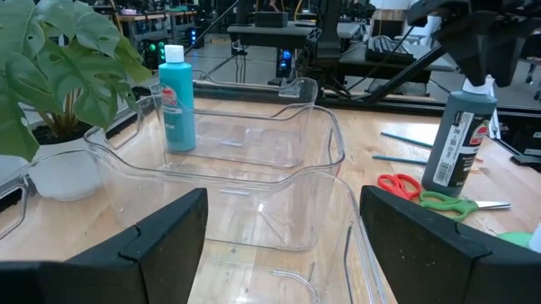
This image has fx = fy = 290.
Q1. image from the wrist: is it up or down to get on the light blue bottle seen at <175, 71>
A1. up

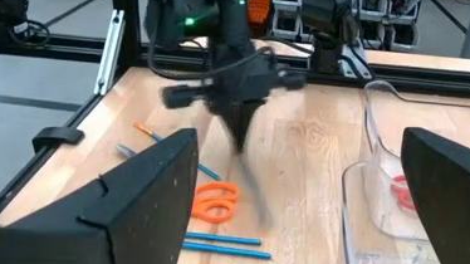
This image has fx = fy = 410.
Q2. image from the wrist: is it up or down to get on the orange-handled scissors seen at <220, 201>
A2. down

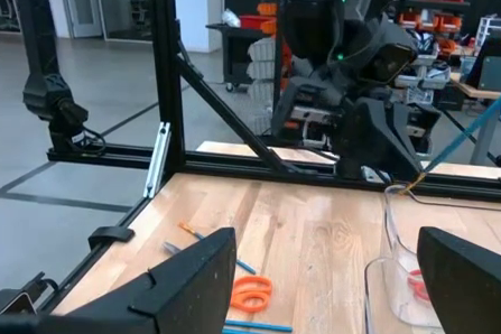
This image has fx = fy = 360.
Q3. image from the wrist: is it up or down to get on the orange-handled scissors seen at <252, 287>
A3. down

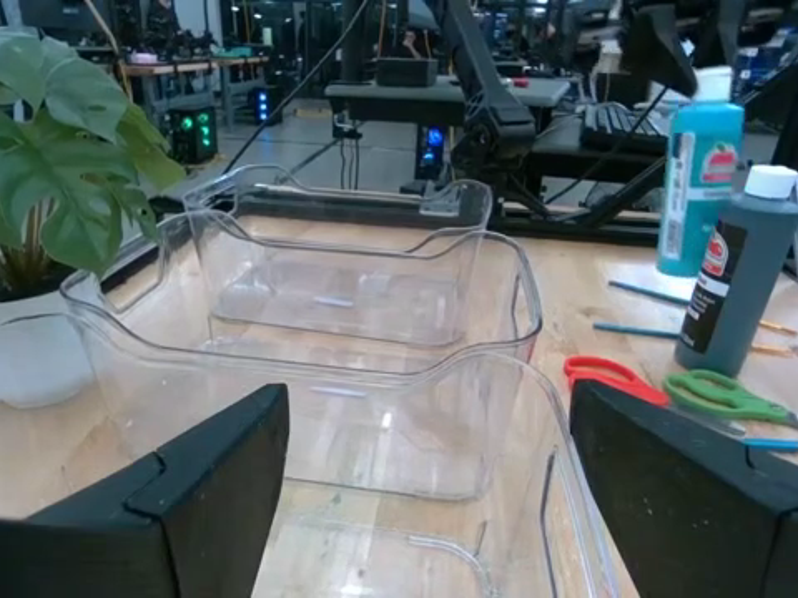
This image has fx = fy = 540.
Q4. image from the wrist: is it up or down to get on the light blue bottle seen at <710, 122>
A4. up

